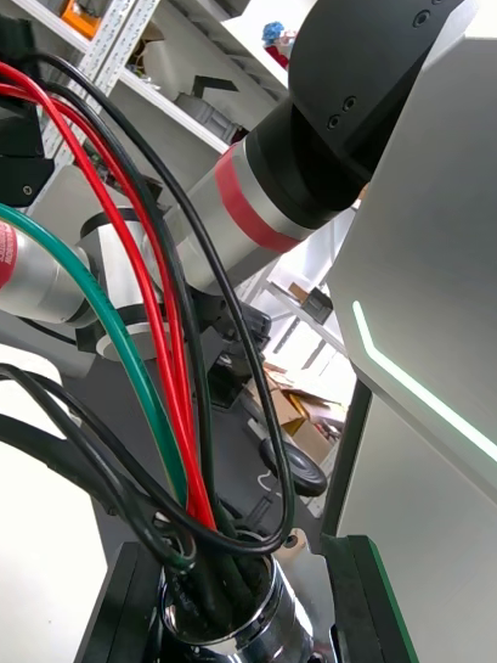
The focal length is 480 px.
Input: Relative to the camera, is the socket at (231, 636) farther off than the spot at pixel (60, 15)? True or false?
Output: False
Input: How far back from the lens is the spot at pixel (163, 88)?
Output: 2420 mm
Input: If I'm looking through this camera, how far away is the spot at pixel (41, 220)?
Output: 1769 mm
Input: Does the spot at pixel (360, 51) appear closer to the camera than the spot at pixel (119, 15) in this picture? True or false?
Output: True
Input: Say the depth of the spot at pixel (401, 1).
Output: 243 mm
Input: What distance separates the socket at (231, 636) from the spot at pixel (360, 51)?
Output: 274 mm
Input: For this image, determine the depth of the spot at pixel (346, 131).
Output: 260 mm
